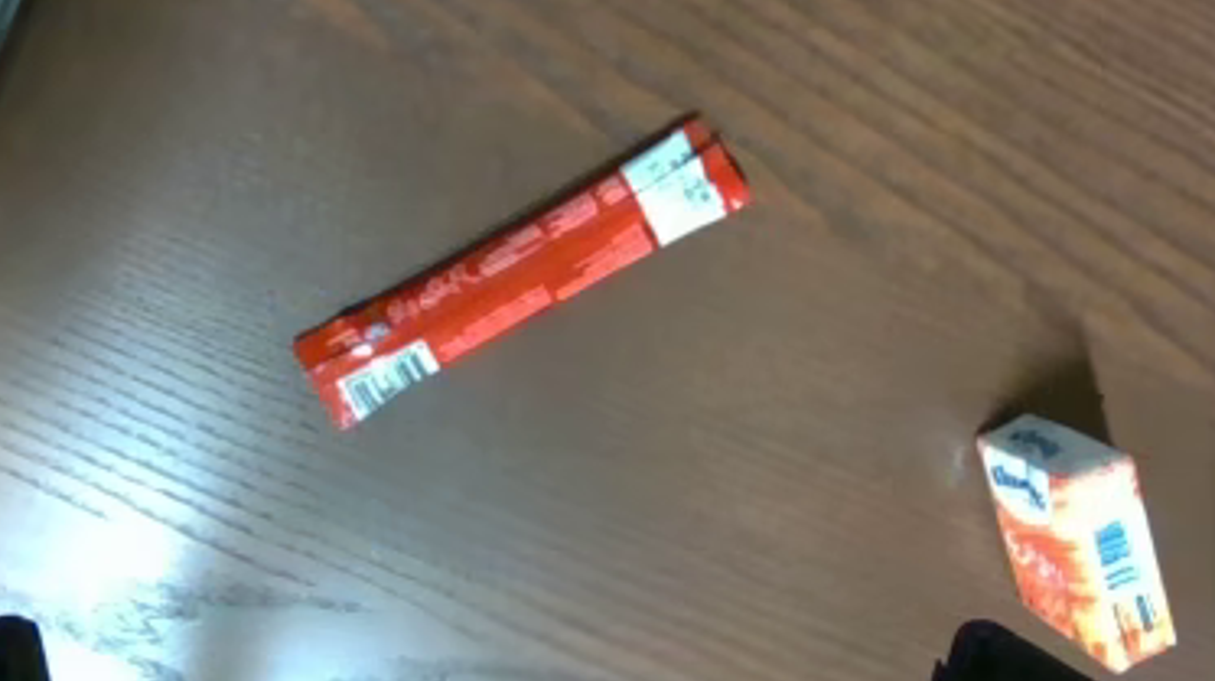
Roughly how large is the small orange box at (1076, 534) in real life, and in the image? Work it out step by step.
Actual span: about 8.6 cm
Opposite edges: (1045, 421), (1115, 672)
Span in pixels = sqrt((1115 - 1045)^2 + (672 - 421)^2) = 261 px
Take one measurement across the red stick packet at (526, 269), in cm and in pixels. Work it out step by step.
Actual span: about 15.7 cm
Opposite edges: (314, 387), (727, 158)
Span in pixels = sqrt((727 - 314)^2 + (387 - 158)^2) = 472 px
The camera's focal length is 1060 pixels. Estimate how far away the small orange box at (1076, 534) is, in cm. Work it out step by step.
Distance = focal length * actual span / span in pixels = 1060 * 8.6 / 261 = 34.9 cm
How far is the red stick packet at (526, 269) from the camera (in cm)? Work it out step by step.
Distance = focal length * actual span / span in pixels = 1060 * 15.7 / 472 = 35.3 cm
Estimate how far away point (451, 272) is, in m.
0.35
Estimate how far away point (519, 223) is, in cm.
35.6
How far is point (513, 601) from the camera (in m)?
0.38
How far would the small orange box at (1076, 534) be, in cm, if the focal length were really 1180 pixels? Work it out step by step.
Distance = focal length * actual span / span in pixels = 1180 * 8.6 / 261 = 38.9 cm
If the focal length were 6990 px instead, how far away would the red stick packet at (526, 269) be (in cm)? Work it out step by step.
Distance = focal length * actual span / span in pixels = 6990 * 15.7 / 472 = 232.5 cm
